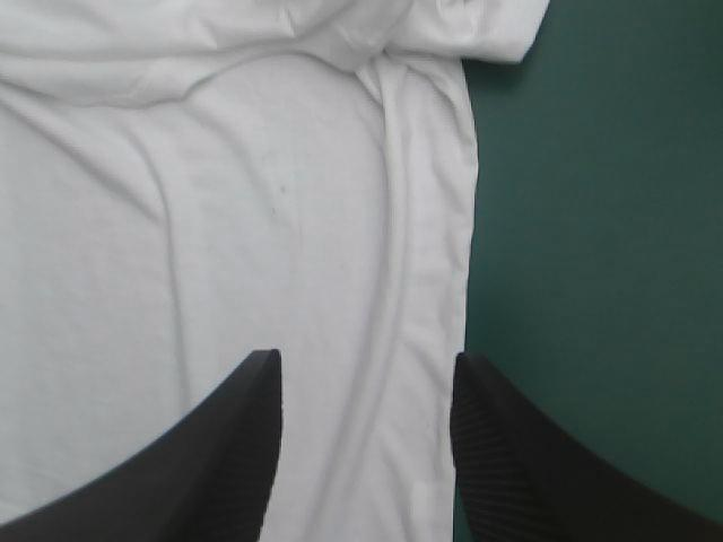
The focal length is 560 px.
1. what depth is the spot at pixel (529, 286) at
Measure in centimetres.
32.0 cm
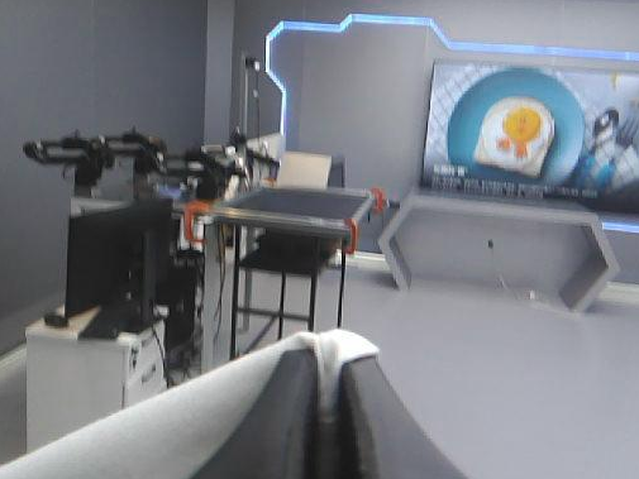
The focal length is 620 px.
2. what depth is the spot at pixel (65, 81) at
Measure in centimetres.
328.2 cm
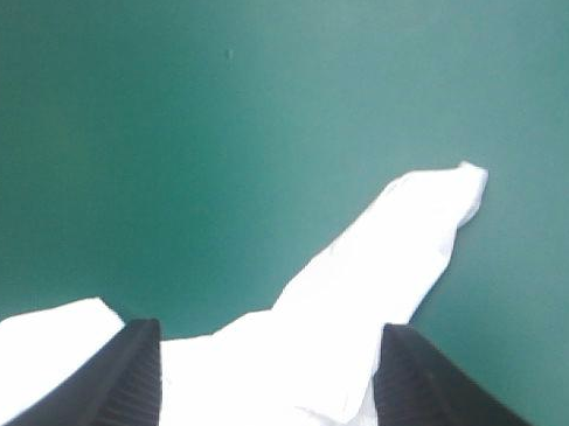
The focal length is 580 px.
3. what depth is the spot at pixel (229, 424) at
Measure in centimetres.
32.7 cm
